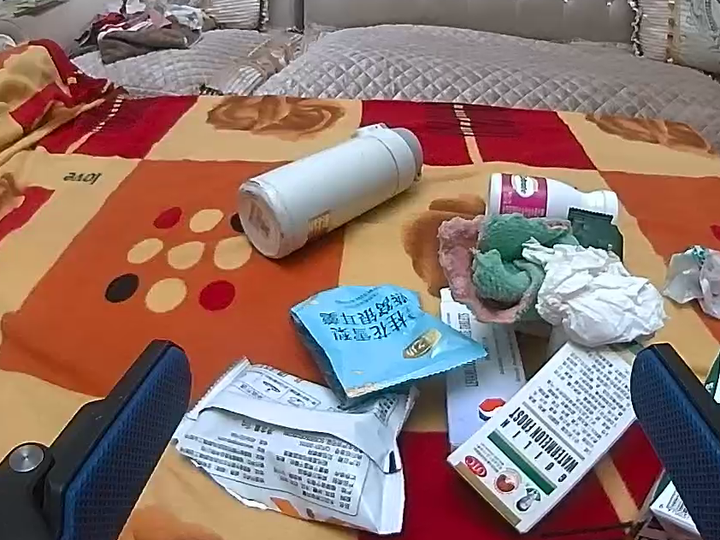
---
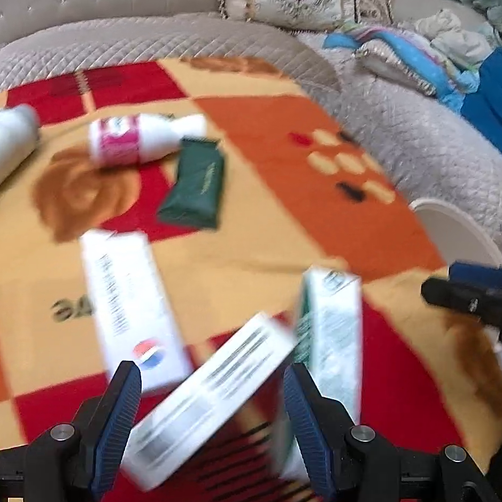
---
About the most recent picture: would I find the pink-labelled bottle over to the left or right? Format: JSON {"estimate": "left"}
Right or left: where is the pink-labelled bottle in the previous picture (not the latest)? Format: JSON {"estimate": "right"}
